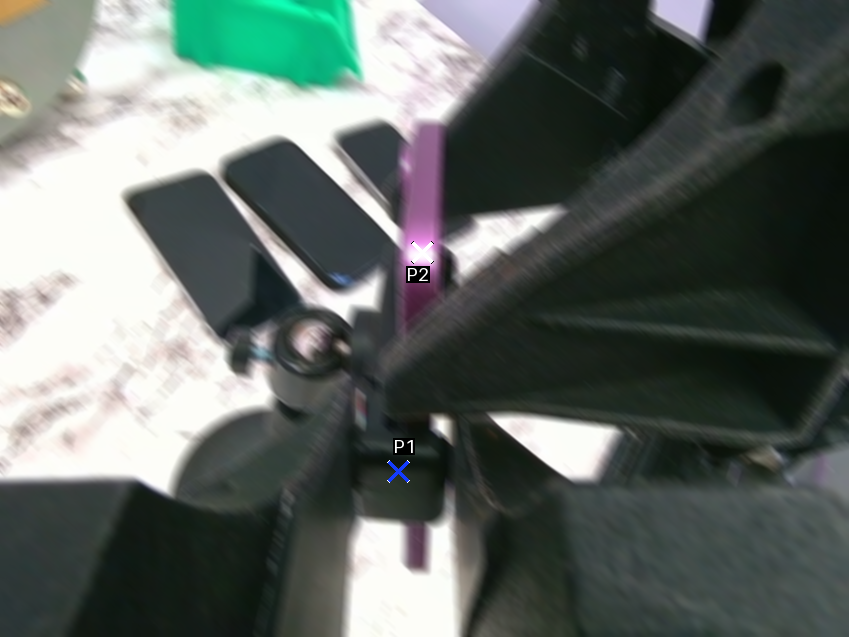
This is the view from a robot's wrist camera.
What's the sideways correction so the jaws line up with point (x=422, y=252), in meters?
right 0.006 m
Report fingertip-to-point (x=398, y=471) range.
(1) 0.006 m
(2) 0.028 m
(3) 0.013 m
2
